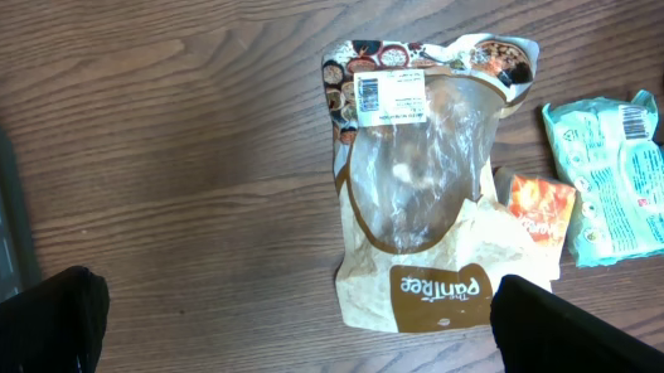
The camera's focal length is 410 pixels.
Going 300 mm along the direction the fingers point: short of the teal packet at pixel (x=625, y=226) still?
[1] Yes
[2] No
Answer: 2
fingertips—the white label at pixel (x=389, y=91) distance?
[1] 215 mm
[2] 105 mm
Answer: 1
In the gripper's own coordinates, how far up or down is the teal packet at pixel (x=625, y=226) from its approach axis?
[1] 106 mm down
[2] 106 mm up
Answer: 1
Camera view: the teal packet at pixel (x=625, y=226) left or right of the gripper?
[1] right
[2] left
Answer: 1
